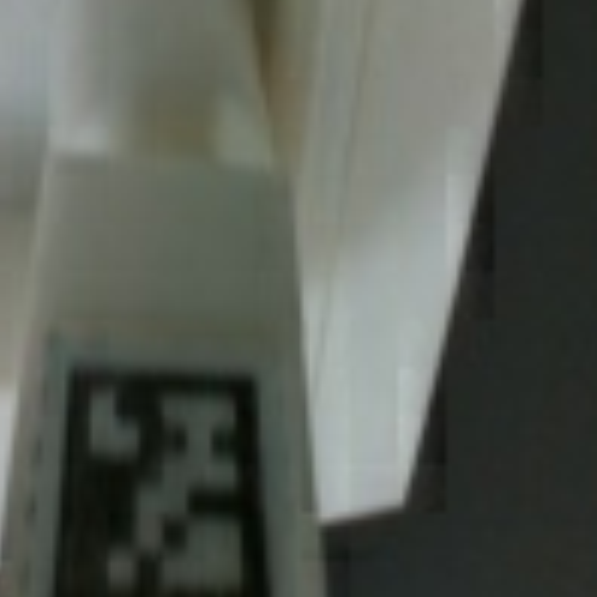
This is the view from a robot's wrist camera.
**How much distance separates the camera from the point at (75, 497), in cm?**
Maybe 9.0 cm.

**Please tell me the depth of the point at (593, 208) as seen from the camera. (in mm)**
Roughly 191 mm.

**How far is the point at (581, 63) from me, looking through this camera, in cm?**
Its depth is about 17.4 cm.

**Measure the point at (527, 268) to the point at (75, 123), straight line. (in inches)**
Roughly 4.0 in.

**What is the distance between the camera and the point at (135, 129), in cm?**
Approximately 12.3 cm.

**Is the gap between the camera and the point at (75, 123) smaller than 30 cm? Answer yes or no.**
yes

